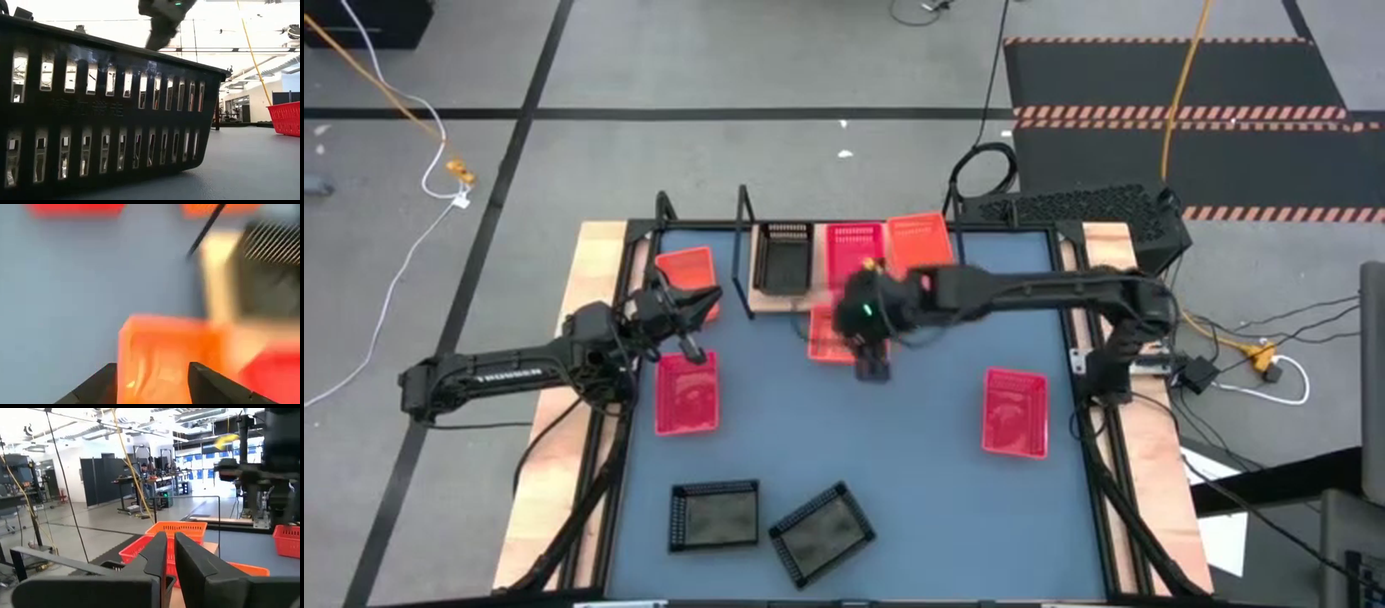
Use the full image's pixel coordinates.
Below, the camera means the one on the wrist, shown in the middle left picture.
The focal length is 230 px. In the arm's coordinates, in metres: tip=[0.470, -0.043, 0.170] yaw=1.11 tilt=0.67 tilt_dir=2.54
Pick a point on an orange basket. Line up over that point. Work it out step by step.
Orange basket: at (161, 373)
Spot straight below the gripper: (123, 389)
Gap right in the image ≈ 0.044 m
Gap up in the image ≈ 0.017 m
Image right, in the arm's axes = (cos(yaw), sin(yaw)) = (cos(1.11), sin(1.11)) = (0.445, 0.896)
Image up, in the arm's axes = (-sin(yaw), cos(yaw)) = (-0.896, 0.445)
Move = gap right × image right + gap up × image up = 0.044 × (0.445, 0.896) + 0.017 × (-0.896, 0.445) = (0.004, 0.047) m
Goal = tip + move = (0.470, -0.043) + (0.004, 0.047) = (0.474, 0.004) m
Length of the move = √(0.004² + 0.047²) = 0.047 m
Already lined up (within 0.02 m)? 0.047 ≥ 0.02, so no
